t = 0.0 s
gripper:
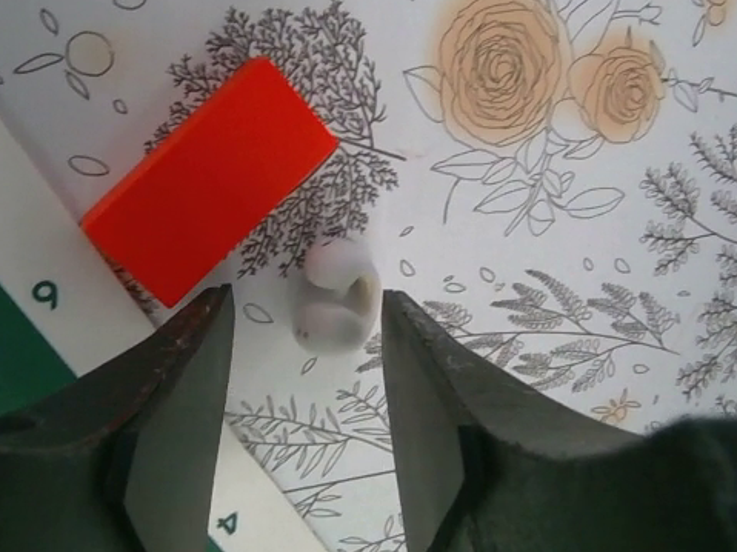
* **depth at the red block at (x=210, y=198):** 136 millimeters
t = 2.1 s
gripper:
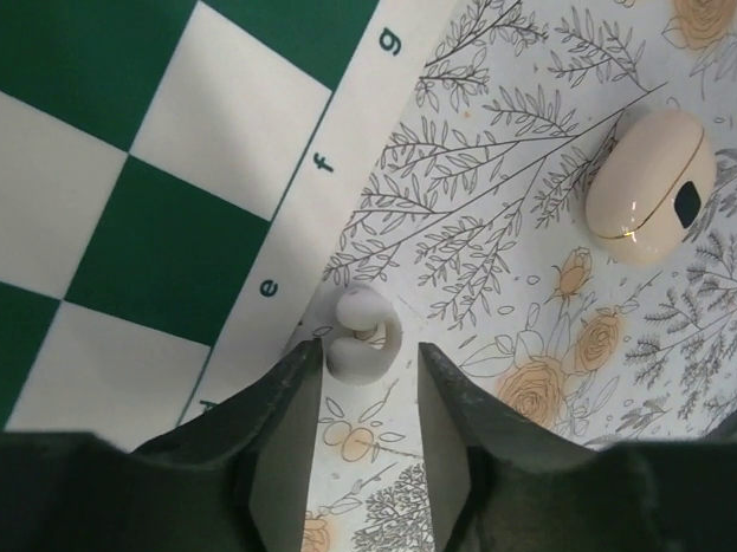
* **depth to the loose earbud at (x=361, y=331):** 155 millimeters
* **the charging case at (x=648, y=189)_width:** 53 millimeters
